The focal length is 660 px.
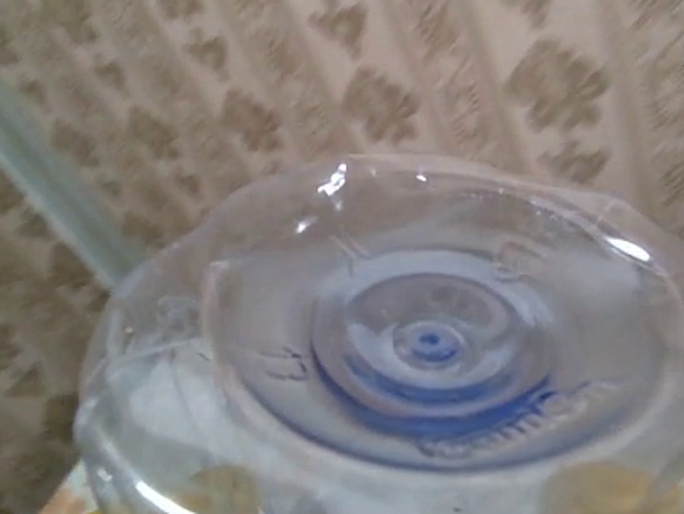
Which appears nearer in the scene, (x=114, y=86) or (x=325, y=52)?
(x=325, y=52)

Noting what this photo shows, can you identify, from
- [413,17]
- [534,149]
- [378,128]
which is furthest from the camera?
[378,128]

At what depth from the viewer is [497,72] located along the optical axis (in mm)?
432

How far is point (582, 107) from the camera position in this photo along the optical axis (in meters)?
0.42

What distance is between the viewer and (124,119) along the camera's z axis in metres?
0.68

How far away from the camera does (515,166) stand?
48.3 cm

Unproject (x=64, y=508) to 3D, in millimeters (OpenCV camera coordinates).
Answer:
(-314, 285, 769)

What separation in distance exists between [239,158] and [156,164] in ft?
0.43

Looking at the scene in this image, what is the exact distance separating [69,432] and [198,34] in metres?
0.58

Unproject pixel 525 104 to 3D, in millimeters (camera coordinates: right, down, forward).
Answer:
(127, -105, 438)

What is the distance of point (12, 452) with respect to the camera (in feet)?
2.68

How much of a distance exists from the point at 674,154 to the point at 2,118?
711 millimetres

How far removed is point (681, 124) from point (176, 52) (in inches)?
16.15

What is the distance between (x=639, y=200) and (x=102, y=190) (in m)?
0.62

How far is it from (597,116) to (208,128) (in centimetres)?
36.4

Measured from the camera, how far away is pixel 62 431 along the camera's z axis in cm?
86.8

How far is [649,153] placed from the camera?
0.42m

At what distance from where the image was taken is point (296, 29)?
1.603 feet

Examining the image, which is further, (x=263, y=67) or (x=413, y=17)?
(x=263, y=67)

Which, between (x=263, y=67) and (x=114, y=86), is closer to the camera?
(x=263, y=67)

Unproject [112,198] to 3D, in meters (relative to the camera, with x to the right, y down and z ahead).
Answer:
(-0.279, -0.072, 0.820)

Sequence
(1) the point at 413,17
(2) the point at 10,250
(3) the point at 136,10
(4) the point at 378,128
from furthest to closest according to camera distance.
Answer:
(2) the point at 10,250, (3) the point at 136,10, (4) the point at 378,128, (1) the point at 413,17

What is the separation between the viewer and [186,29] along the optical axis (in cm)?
54.6
